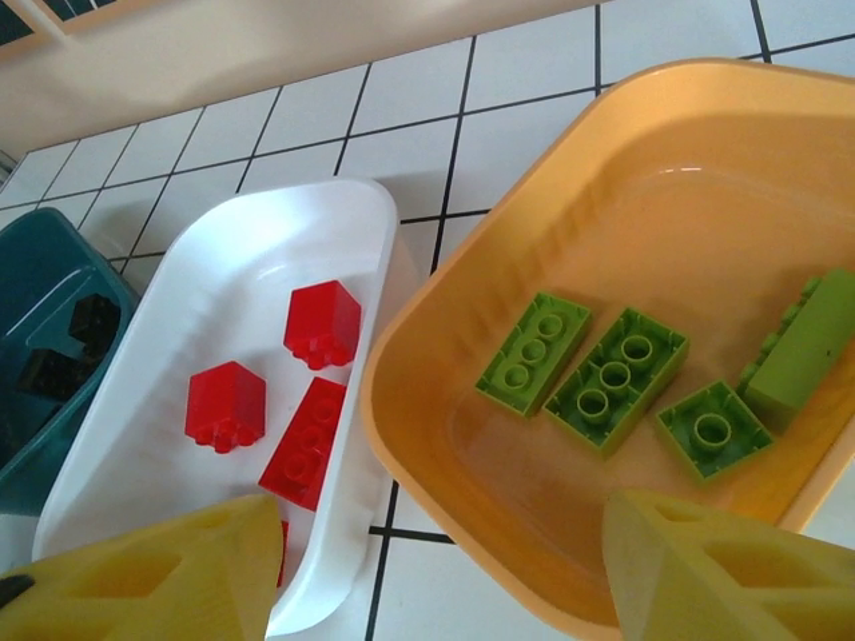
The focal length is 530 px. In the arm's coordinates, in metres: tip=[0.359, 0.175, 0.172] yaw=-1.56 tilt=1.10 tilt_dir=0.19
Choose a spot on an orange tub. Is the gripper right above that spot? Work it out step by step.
Orange tub: pixel (641, 148)
Going straight down, the gripper lands at: (541, 593)
Gap right in the image ≈ 0.080 m
Gap up in the image ≈ 0.217 m
Image right, in the arm's axes = (cos(yaw), sin(yaw)) = (cos(-1.56), sin(-1.56)) = (0.011, -1.000)
Image up, in the arm's axes = (-sin(yaw), cos(yaw)) = (1.000, 0.011)
Move = gap right * image right + gap up * image up = 0.080 * (0.011, -1.000) + 0.217 * (1.000, 0.011) = (0.218, -0.078) m
Goal = tip + move = (0.359, 0.175) + (0.218, -0.078) = (0.577, 0.097) m
Length of the move = sqrt(0.218^2 + (-0.078)^2) = 0.232 m
Lined up (within 0.02 m)? 0.232 >= 0.02, so no
